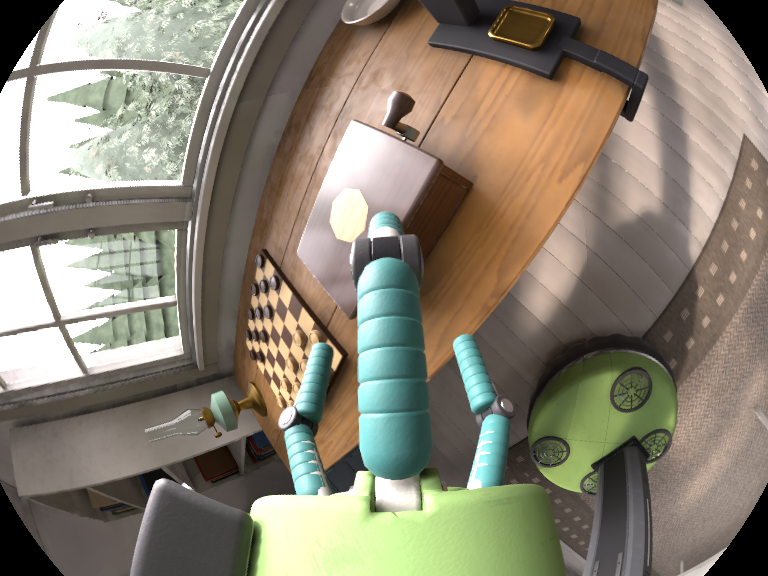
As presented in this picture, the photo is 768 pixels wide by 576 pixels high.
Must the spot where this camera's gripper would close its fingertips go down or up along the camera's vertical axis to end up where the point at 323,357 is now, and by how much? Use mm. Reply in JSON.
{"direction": "down", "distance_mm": 22}

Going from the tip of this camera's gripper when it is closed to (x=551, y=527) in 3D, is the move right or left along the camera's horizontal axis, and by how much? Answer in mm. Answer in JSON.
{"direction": "right", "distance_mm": 30}

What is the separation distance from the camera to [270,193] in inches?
18.83

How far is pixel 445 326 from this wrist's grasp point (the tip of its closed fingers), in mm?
153

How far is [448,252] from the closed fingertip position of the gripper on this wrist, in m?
0.150

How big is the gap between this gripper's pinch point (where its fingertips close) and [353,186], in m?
0.143

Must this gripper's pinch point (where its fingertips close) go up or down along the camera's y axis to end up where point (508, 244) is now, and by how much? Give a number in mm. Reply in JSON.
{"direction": "up", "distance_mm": 57}

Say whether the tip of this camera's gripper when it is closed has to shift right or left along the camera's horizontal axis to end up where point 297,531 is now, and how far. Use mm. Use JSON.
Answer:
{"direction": "left", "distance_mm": 18}

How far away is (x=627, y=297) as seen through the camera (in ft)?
1.951

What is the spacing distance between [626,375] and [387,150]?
769 millimetres

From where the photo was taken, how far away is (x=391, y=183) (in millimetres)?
194

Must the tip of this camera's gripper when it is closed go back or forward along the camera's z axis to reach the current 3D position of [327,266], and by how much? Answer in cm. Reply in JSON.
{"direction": "forward", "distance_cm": 12.3}

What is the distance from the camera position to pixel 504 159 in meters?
0.205

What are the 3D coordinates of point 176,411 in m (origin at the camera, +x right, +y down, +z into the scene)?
(-0.759, 0.452, 0.658)

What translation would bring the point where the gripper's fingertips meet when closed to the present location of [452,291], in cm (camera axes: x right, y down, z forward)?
(6.6, -1.3, 12.8)

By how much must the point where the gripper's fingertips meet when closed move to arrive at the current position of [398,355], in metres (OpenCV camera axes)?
(-0.001, -0.005, -0.087)

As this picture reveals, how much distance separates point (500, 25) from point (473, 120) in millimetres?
127

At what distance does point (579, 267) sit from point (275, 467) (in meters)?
2.039

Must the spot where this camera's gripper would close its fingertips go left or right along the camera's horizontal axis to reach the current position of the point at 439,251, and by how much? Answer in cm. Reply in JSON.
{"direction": "right", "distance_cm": 5.4}

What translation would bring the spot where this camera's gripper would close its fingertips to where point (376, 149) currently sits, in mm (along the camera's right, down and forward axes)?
(-10, -134, 67)
